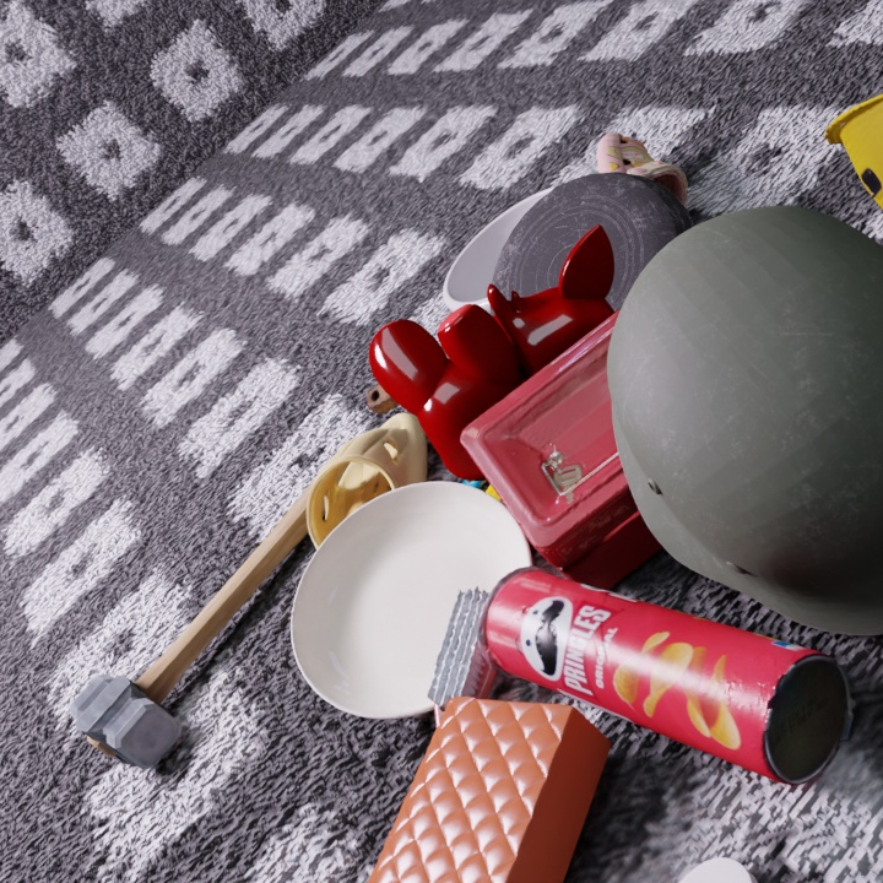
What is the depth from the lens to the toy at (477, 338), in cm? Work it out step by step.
Edge pixels: (370, 370), (614, 258)
Physical size parallel to the image plane ≈ 20.1 cm
Apparent size = √((614 − 370)² + (370 − 258)²) = 268 px
Focal length ≈ 1130 px
Distance = focal length × physical size ÷ apparent size = 1130 × 20.1 ÷ 268 = 84.8 cm
